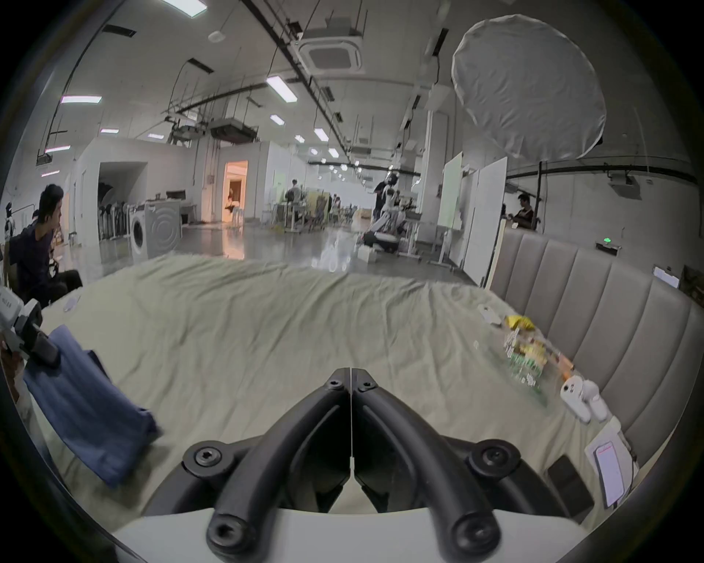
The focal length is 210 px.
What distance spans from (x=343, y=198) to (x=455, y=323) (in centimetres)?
677.7

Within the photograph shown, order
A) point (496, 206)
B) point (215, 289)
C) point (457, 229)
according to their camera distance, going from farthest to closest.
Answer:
point (457, 229) > point (496, 206) > point (215, 289)

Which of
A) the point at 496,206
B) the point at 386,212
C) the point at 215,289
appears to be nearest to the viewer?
the point at 215,289

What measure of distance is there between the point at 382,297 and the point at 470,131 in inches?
282.66

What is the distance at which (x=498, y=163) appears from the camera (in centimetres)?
200.6

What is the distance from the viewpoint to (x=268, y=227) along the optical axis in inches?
226.18

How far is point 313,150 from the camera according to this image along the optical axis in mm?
6631

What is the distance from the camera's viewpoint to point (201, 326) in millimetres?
436

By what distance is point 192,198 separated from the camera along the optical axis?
5475mm

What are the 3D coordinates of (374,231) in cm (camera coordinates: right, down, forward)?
(45.4, -99.8, 406.6)

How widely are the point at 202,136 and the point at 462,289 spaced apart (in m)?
8.618

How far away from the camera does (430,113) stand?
14.814ft

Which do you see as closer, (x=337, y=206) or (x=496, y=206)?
(x=496, y=206)

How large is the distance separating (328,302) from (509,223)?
0.985 m

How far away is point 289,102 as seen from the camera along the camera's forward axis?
4846 mm

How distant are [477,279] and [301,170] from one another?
22.297 ft

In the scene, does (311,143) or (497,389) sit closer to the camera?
(497,389)

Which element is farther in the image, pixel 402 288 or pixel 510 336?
pixel 402 288

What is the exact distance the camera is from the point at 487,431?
249mm

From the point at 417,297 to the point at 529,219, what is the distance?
3831mm

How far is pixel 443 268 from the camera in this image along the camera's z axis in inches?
138.79

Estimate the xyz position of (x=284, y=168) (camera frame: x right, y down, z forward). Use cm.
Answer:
(-247.2, -415.6, 665.9)

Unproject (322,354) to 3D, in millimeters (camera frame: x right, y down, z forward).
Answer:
(-64, 158, 429)
